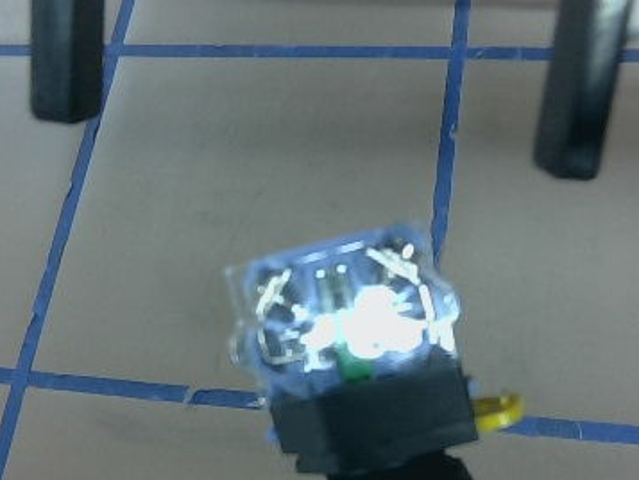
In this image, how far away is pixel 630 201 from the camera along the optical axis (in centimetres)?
47.4

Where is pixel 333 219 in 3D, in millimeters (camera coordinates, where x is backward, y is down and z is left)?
(-505, -12, -9)

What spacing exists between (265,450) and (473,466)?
0.371ft

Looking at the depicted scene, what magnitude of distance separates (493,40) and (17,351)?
1.172 ft

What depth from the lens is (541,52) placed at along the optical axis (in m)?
0.527

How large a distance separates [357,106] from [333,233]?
9.1 centimetres

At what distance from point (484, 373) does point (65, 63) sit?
326mm

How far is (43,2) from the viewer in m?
0.168

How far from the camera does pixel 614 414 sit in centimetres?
42.5

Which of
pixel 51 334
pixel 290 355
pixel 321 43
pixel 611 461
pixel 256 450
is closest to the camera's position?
pixel 290 355

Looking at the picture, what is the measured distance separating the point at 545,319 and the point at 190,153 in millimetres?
249

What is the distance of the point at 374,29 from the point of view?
0.561 metres

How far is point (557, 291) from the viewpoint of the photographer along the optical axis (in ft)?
1.508

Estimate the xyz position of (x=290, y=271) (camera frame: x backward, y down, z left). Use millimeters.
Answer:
(-146, 6, 5)

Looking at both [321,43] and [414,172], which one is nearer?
[414,172]

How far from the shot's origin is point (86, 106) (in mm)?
188

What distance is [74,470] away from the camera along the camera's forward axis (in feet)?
1.538

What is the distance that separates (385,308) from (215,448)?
0.341m

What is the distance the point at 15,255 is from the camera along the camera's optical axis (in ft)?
1.766

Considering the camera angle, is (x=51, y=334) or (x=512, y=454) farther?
(x=51, y=334)

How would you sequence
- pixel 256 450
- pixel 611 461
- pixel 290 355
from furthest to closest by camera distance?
pixel 256 450 → pixel 611 461 → pixel 290 355

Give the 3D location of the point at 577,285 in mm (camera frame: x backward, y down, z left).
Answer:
(-459, 26, -145)
